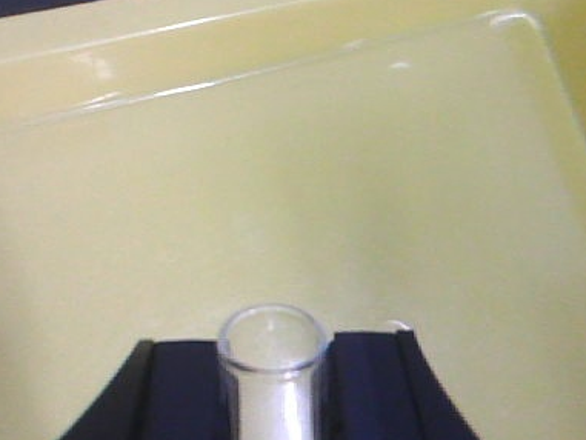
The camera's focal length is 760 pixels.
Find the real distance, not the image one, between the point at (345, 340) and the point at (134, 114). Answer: ~16.6 cm
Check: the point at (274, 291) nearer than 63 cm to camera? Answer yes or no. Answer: Yes
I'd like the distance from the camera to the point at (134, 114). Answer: ~25.3 cm
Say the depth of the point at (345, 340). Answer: ~10.8 cm
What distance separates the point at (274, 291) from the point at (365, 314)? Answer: ~3.4 cm
